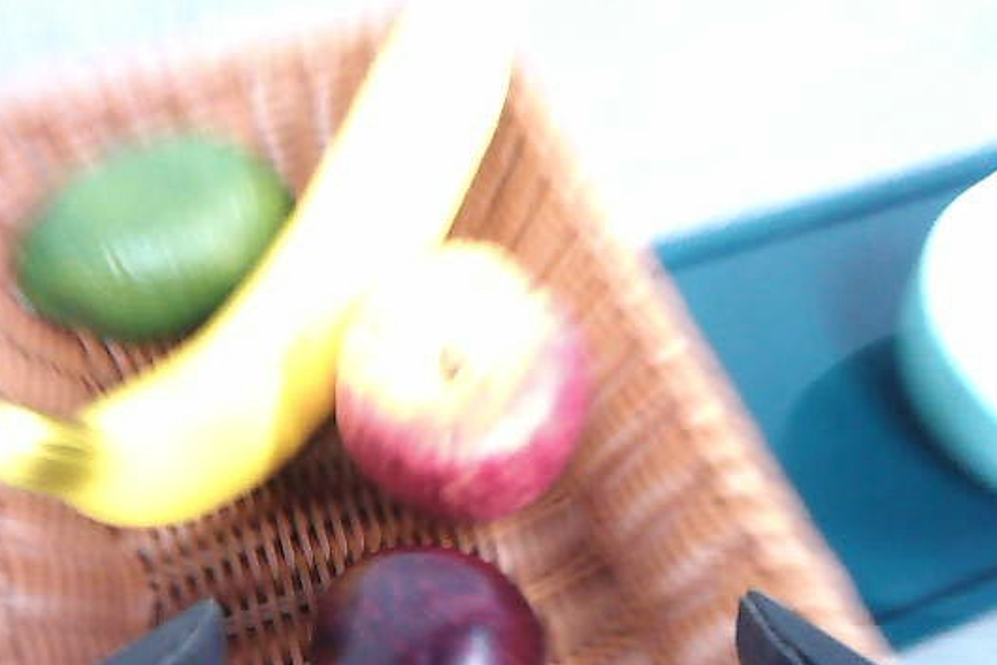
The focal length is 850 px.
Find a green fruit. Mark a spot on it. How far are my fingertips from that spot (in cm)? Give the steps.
Where the fingertips would meet: at (490, 621), depth ≈ 12.3 cm
Green fruit: at (140, 245), depth ≈ 25.1 cm
Forward = object depth - fingertip depth = 25.1 - 12.3 = 12.8 cm
Right of the fingertips ≈ -10.1 cm
Down from the fingertips ≈ -7.9 cm
Total distance = √(forward² + right² + down²) = √(12.8² + (-10.1)² + (-7.9)²) = 18.1 cm
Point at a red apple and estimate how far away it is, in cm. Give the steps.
Location: (462, 362)
Edge pixels: (369, 297), (553, 481)
Size in pixels = √((553 - 369)² + (481 - 297)²) = 260 px
True size ≈ 6.9 cm
Distance = focal length · true size / size in pixels = 850 · 6.9 / 260 = 22.6 cm
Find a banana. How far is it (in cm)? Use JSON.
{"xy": [202, 424], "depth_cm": 22.2}
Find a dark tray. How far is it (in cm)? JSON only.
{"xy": [794, 291], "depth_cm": 32.4}
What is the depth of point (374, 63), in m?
0.278
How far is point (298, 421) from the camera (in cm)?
24.7
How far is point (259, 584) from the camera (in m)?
0.258
